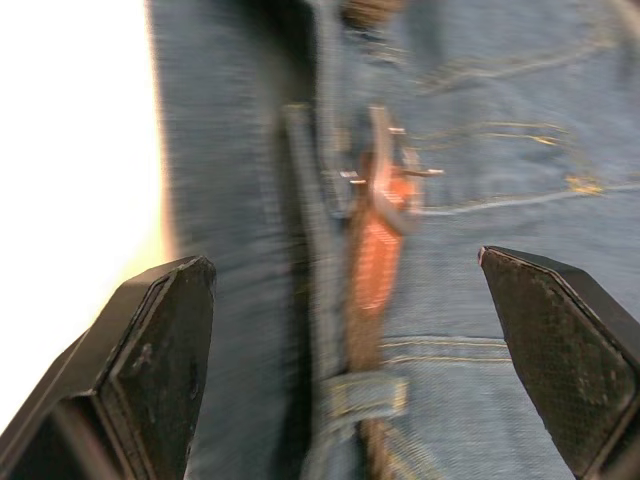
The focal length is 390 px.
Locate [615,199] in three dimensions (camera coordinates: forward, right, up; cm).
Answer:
(21.3, 16.2, 2.1)

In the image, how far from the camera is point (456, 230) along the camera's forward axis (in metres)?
0.179

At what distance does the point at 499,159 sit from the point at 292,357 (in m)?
0.145

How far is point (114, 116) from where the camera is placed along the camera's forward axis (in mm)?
177

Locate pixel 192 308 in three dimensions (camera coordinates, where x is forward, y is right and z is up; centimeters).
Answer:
(8.4, -2.7, -1.5)

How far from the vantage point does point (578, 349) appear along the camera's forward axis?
6.5cm

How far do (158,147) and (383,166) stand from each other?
10.1 centimetres

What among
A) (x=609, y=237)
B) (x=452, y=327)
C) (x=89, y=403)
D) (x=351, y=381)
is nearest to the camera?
(x=89, y=403)

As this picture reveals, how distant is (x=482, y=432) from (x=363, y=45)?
0.184 m

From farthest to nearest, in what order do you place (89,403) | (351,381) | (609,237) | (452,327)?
1. (609,237)
2. (452,327)
3. (351,381)
4. (89,403)

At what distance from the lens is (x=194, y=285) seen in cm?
8.6

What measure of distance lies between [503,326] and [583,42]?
0.815ft

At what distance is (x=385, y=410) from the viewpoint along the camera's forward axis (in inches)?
5.22

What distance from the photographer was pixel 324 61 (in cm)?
18.0

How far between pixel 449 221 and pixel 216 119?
0.111m

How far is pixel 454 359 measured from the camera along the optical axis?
157 millimetres

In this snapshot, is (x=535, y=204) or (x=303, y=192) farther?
(x=535, y=204)

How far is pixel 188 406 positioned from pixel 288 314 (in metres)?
0.068

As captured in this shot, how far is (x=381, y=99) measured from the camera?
189mm

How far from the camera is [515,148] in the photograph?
20.6cm

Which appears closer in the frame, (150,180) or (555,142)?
(150,180)

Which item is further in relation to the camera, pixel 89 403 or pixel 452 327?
pixel 452 327

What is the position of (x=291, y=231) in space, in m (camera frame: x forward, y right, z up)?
(0.151, -0.011, 0.002)
